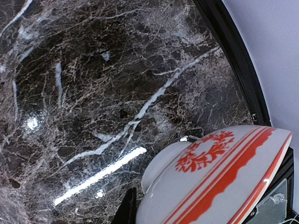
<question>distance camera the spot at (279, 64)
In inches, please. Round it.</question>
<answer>Depth: 7 in.</answer>
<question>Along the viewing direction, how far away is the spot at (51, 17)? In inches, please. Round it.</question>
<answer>5 in, roughly.</answer>
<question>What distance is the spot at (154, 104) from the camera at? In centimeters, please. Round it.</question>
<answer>The camera is 16 cm from the spot at (154, 104).</answer>
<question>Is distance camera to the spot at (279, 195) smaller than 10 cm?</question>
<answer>No.</answer>
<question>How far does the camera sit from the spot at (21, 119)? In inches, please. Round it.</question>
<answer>The spot at (21, 119) sits about 5 in away.</answer>
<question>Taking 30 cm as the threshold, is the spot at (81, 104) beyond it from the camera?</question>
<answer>No.</answer>
